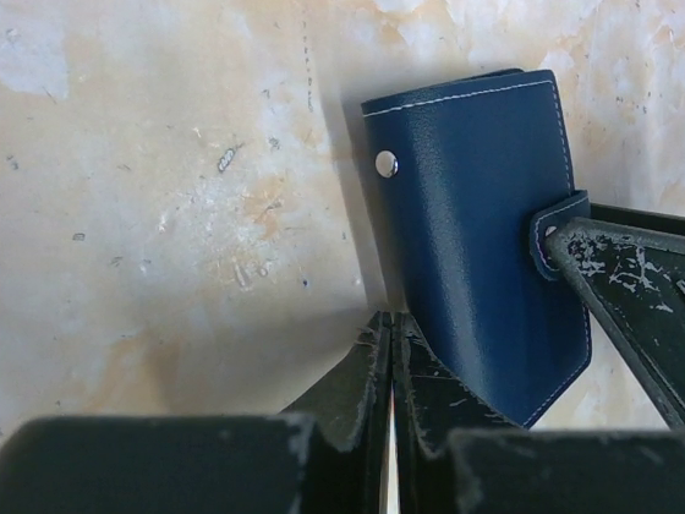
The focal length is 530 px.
Q1. Which is the more faraway one, the surface at (599, 362) or the surface at (576, 223)? Answer in a sentence.
A1. In this photo, of the surface at (599, 362) and the surface at (576, 223), the more distant one is the surface at (599, 362).

Q2. Which of the surface at (162, 111) and the surface at (612, 246) is at the greater distance from the camera? Answer in a sentence.
A2. Of the surface at (162, 111) and the surface at (612, 246), the more remote from the camera is the surface at (612, 246).

Q3. Along the viewing direction, how far away is the surface at (518, 284)? Answer in a sentence.
A3. Looking through the camera, the surface at (518, 284) is about 15.9 cm away.

Q4. From where this photo was taken, how far away is the surface at (532, 486)? Answer in a sentence.
A4. In camera coordinates, the surface at (532, 486) has a depth of 3.0 cm.

Q5. Report the depth value at the surface at (186, 26). Answer in a sentence.
A5. The surface at (186, 26) has a depth from the camera of 11.8 cm.

